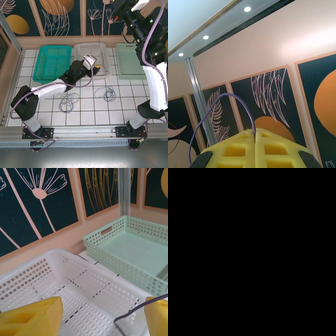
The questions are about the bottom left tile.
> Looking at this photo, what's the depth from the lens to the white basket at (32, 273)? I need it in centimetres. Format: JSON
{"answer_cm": 38}
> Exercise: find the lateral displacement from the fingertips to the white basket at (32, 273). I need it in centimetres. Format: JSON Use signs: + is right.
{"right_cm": -20}
